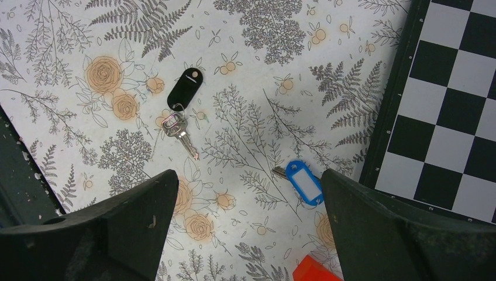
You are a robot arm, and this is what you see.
The arm's lateral step to align the jaws with the black-tagged key at pixel (185, 89) is 7 cm to the left.
The remaining forward travel before the fingers are even with the blue-tagged key at pixel (305, 183) is 5 cm.
Moving straight along its axis, the tool tip reaches the level of the chequered board at pixel (450, 112) after 9 cm.
To be level with the black-tagged key at pixel (185, 89), the gripper must still advance 13 cm.
